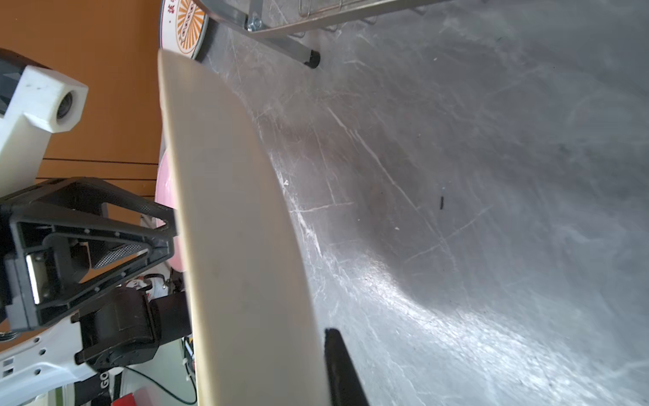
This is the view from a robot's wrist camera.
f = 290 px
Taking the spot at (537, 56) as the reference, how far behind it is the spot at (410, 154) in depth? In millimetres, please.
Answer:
54 mm more distance.
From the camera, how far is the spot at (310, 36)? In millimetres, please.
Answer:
Looks like 289 mm.
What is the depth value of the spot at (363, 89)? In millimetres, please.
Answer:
I'd say 251 mm.
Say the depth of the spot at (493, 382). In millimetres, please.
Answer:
It's 202 mm away.
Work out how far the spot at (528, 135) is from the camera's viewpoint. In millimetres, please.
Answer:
That's 180 mm.
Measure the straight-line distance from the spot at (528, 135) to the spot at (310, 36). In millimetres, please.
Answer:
About 215 mm.
